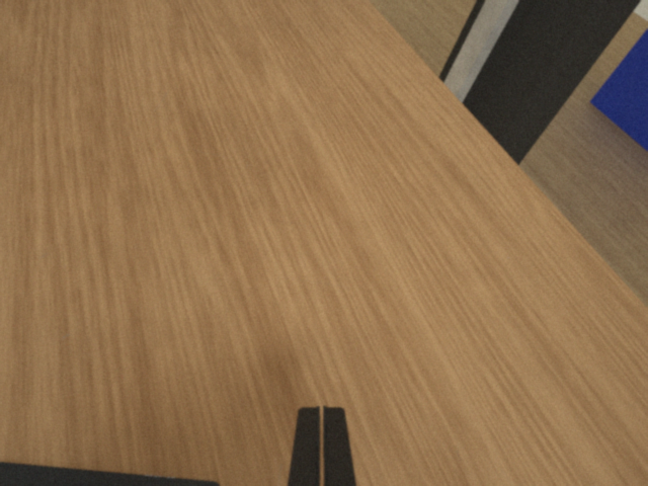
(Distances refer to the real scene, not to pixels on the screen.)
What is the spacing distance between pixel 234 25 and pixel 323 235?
9.60 inches

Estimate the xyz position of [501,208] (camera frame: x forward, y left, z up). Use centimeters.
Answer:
(32.2, -12.6, 2.5)

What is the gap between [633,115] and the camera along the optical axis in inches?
83.03

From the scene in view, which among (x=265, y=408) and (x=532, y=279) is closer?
(x=265, y=408)

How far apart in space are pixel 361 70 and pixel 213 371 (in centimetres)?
31.1

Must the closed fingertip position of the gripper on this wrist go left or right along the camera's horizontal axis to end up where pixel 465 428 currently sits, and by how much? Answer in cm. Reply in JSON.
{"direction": "right", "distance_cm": 6.3}

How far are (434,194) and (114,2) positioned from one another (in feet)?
0.98

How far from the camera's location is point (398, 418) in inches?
7.68

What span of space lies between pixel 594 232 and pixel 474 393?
154.5cm

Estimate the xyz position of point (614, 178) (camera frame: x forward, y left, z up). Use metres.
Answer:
(1.807, -1.157, 0.256)

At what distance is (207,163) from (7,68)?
5.41 inches

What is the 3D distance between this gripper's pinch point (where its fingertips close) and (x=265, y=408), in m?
0.05

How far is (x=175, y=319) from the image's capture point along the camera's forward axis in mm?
197

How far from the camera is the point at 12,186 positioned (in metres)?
0.22

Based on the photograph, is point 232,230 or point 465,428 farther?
point 232,230

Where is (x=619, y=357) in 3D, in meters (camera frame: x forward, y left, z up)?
(0.255, -0.166, -0.065)

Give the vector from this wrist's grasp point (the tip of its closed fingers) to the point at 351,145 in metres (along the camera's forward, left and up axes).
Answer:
(0.182, -0.021, 0.123)

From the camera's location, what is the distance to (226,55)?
1.174 ft

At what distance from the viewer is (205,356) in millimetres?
190

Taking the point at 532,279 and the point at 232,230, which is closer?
the point at 232,230

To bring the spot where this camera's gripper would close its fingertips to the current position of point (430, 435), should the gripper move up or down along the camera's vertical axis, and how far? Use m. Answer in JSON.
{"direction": "down", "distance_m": 0.030}

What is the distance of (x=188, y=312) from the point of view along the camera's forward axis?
201mm

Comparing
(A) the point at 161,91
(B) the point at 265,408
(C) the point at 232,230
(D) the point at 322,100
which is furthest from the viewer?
(D) the point at 322,100

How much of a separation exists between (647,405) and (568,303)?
6.5 cm

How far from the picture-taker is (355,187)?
0.958 ft

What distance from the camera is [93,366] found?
0.575ft

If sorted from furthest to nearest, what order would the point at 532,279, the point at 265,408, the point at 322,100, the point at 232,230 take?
1. the point at 322,100
2. the point at 532,279
3. the point at 232,230
4. the point at 265,408
